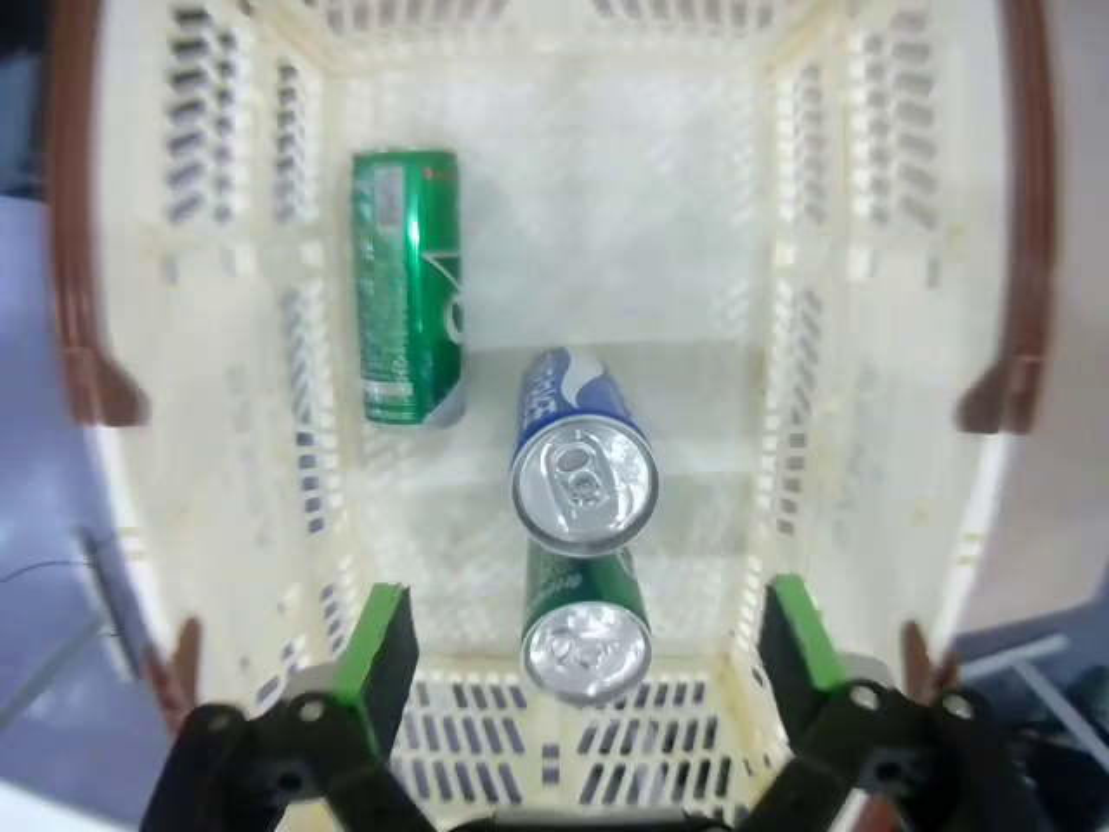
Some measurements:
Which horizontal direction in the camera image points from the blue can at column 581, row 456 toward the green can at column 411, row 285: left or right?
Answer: left
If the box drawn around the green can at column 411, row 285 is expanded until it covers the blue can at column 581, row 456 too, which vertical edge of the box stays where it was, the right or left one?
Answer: left
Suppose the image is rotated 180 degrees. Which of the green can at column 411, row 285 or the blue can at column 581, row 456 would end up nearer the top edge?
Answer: the blue can
